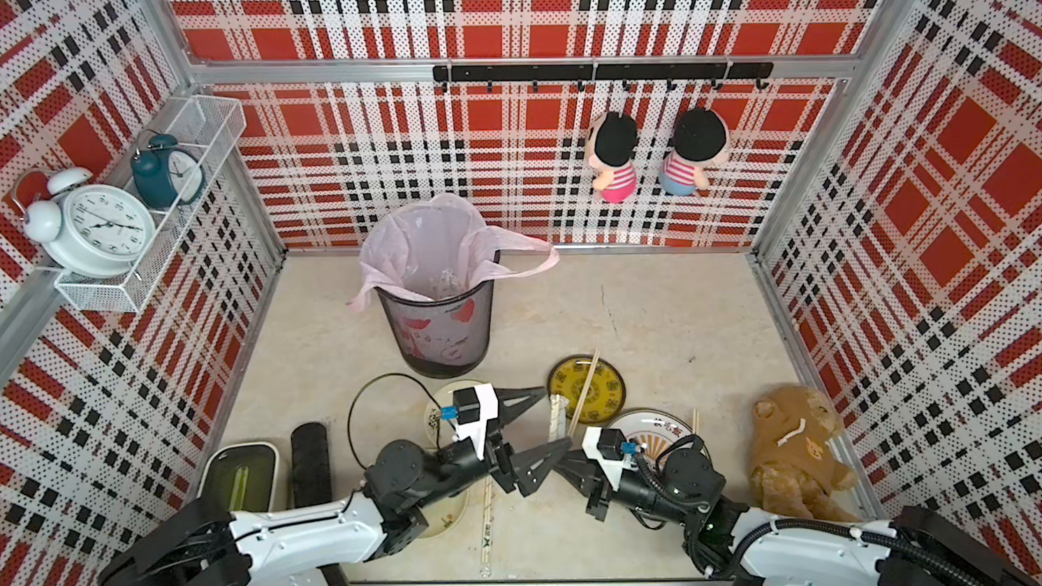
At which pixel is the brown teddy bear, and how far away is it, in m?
(795, 470), 0.796 m
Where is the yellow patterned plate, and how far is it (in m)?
(605, 398), 0.983 m
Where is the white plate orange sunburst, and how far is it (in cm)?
(652, 429), 93.4 cm
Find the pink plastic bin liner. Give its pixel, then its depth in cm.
(441, 246), 96.0 cm
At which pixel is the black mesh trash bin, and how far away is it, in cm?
(437, 337), 88.8 cm
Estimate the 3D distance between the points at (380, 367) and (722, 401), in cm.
67.7
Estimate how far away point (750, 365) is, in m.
1.032
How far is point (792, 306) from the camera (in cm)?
116.0
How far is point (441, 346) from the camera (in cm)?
91.2
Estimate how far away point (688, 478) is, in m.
0.608
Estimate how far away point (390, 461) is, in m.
0.576
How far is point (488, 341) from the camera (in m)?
1.057
